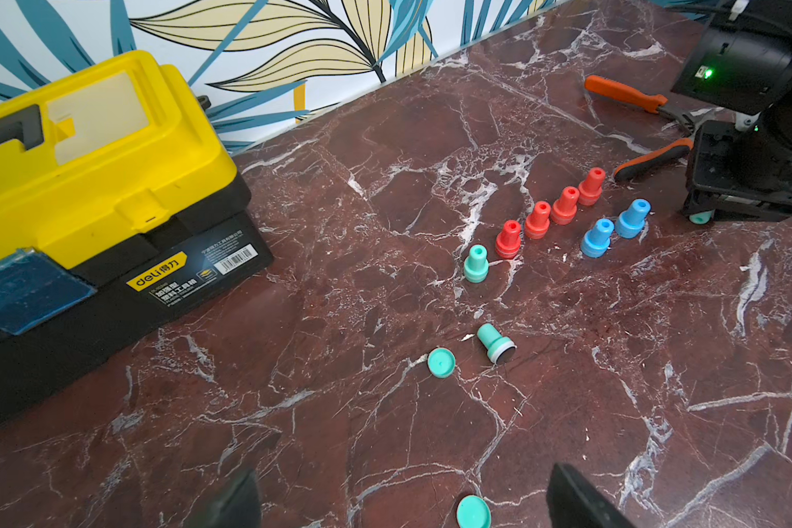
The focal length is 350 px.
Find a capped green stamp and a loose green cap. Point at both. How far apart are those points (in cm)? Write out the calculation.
Capped green stamp: at (475, 264), depth: about 36.5 cm
Loose green cap: at (473, 517), depth: about 28.1 cm
Difference in the image plane: about 19.6 cm
Depth difference = 36.5 - 28.1 = 8.4 cm
Total distance = sqrt(difference in the image plane^2 + depth difference^2) = sqrt(19.6^2 + 8.4^2) = 21.3 cm
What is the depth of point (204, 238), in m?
0.336
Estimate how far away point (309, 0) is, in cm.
47.5
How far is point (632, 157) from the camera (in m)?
0.456
